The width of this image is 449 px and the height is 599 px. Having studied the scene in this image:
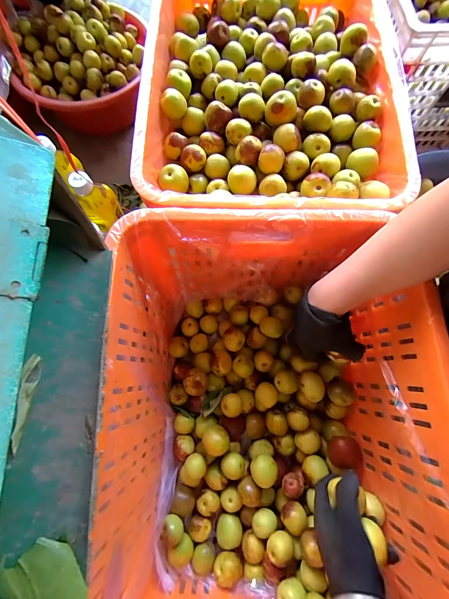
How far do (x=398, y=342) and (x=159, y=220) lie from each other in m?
0.334

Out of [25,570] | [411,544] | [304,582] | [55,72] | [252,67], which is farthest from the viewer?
[55,72]

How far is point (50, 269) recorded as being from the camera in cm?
20.5

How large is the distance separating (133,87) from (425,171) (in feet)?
1.981

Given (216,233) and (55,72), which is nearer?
(216,233)

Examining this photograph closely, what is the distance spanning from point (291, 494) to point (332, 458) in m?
0.084

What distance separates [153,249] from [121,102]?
419mm

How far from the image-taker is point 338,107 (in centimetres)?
42.0

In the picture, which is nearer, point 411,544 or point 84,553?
point 84,553

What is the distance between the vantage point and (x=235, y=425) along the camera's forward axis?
482 mm

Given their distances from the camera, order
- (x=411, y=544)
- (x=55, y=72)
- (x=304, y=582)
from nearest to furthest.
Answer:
(x=411, y=544) → (x=304, y=582) → (x=55, y=72)

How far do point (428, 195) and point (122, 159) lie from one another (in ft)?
2.072

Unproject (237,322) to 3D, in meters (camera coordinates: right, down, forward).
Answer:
(0.024, 0.039, 0.512)

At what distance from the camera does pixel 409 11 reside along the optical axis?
1.385 ft

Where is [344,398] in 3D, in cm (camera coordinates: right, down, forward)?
(18.7, 15.1, 44.8)

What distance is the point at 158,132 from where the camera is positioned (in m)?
0.427

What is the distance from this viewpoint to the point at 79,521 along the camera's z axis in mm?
179

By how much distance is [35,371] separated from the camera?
130 mm

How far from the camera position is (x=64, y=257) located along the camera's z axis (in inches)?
8.29

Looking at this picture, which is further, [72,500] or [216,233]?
[216,233]

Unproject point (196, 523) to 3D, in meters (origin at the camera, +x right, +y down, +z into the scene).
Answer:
(-0.043, 0.342, 0.455)

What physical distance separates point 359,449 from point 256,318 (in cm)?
24.3

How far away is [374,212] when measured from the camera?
34.5cm
